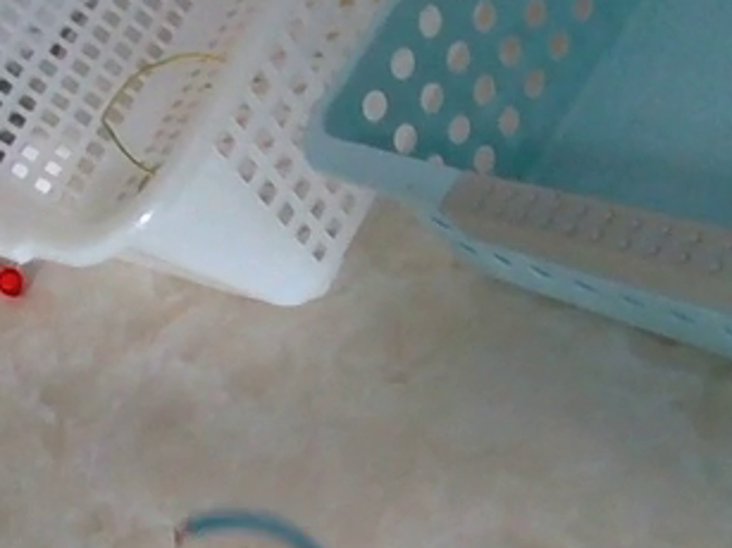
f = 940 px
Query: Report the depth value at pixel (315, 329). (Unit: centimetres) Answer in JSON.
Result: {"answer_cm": 35}
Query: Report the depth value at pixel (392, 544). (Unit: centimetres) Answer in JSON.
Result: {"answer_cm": 28}
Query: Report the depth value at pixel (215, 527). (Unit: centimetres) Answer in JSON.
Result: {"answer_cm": 33}
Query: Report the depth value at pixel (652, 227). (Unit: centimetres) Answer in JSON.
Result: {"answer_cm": 19}
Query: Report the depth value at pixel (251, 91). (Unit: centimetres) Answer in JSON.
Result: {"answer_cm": 28}
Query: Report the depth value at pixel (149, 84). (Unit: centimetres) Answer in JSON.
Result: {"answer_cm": 50}
